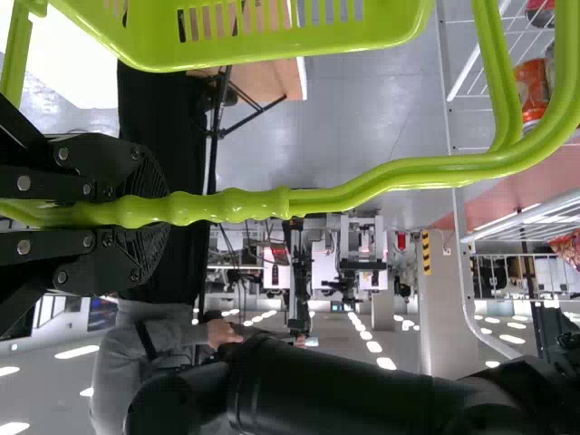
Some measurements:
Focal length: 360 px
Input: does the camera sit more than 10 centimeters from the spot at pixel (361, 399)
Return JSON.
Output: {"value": true}
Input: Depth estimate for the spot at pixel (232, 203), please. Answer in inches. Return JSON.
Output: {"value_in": 6.1}
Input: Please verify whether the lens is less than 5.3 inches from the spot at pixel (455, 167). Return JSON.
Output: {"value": false}
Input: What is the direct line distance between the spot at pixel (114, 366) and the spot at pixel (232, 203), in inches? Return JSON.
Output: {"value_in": 47.5}
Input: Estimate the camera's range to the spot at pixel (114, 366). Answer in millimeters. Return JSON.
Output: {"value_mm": 1121}
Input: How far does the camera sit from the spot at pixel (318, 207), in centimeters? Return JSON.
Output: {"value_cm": 17.5}
